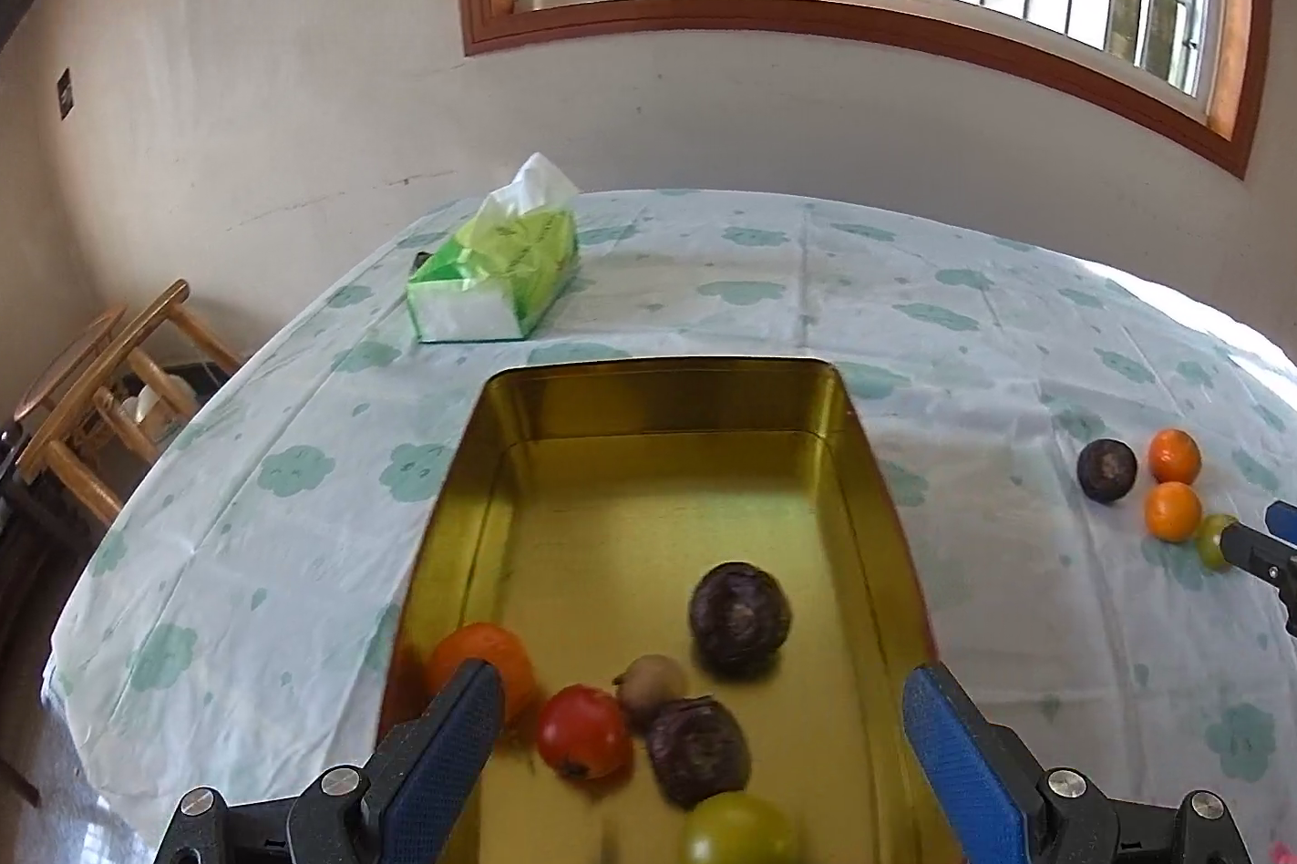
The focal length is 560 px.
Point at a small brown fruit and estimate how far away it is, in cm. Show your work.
Pixel: (653, 681)
Edges: (622, 707), (678, 663)
Apparent span = sqrt((678 - 622)^2 + (707 - 663)^2) = 71 px
Physical span: about 2.5 cm
Depth = focal length * physical span / apparent span = 560 * 2.5 / 71 = 19.7 cm
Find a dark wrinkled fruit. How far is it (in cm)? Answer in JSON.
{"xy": [699, 750], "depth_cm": 16.6}
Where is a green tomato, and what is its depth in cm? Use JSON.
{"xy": [737, 846], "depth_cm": 13.6}
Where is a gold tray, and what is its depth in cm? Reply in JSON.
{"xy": [664, 405], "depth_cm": 28.1}
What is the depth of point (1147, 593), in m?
0.226
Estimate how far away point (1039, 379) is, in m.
0.345
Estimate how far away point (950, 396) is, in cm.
32.3
